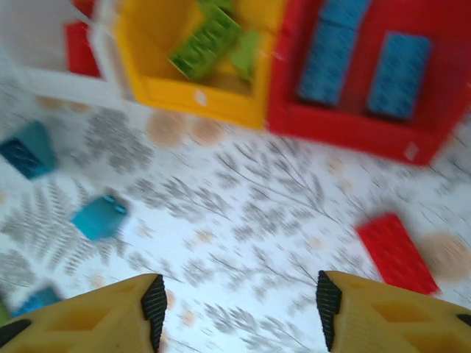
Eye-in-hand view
Q: How far is the yellow-orange bin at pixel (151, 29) displaced sideways from the gripper fingers, in inches? Use signs: + is left.
A: 2.8
Q: What lateral offset do the fingertips have to make up to be aligned with the lime green studded plastic brick at pixel (195, 58), in inches? Positive means left.
A: 1.5
Q: Moving forward 4.3 in along where it's aimed, does the hand stay short of the lime green studded plastic brick at pixel (195, 58)? Write 1 for yes and 0 for no.
A: 1
Q: How much more must the gripper move forward for its fingers to be level with the yellow-orange bin, in inches?
A: 7.6
